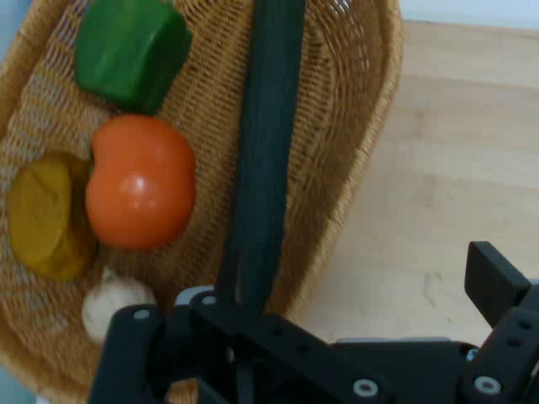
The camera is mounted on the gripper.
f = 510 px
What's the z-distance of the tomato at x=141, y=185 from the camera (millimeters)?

305 mm

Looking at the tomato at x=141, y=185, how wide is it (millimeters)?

64 mm

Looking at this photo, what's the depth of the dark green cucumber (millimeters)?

343 mm

